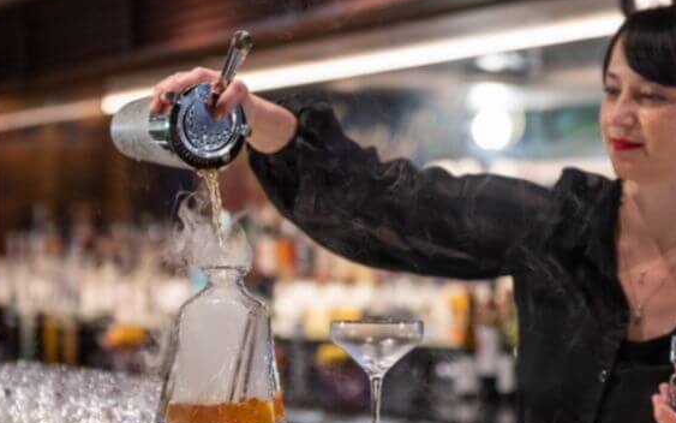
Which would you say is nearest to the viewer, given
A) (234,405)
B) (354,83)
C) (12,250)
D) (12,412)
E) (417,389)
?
(234,405)

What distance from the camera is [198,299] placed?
4.69 ft

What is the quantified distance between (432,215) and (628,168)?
302 millimetres

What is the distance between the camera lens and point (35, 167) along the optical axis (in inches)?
276

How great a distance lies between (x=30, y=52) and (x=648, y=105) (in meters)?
4.51

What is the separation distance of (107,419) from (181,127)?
412mm

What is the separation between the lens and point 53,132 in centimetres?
683

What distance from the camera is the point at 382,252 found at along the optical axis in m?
2.02

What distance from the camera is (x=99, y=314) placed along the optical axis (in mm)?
5223

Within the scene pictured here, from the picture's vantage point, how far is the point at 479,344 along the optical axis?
396 centimetres

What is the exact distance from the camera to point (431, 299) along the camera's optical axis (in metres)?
4.19

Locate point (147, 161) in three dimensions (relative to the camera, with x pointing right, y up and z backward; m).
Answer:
(-0.25, 0.07, -1.72)

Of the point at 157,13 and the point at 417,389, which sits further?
the point at 157,13

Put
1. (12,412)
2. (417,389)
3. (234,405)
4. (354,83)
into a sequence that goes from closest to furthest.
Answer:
(234,405) < (12,412) < (417,389) < (354,83)

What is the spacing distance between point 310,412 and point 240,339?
2790 millimetres

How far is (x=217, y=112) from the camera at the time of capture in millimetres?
1474

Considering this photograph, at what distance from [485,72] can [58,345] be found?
81.6 inches

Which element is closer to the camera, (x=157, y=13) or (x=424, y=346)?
(x=424, y=346)

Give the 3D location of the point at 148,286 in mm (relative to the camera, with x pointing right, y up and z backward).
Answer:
(-750, -297, -5110)

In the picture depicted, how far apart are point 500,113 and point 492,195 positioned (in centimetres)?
266

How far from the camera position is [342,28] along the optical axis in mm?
4363

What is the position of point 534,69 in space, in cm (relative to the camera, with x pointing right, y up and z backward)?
(66, 48, -435)

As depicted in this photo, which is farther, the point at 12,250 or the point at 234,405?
the point at 12,250
